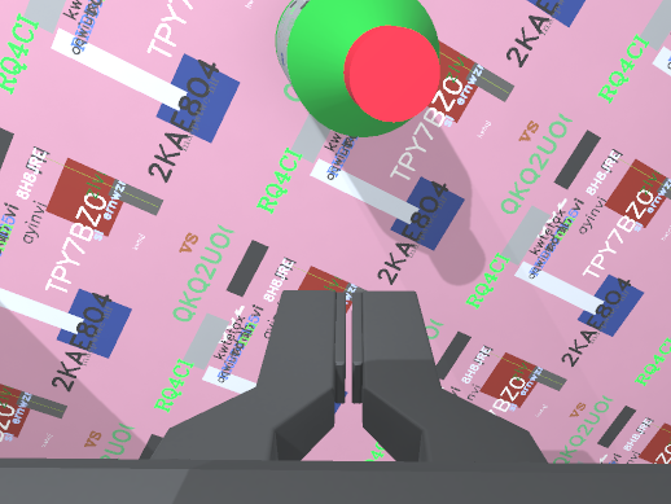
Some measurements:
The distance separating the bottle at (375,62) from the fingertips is 113 mm.
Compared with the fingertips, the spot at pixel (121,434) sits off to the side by 157 mm left.
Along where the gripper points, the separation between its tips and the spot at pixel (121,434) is 190 mm.
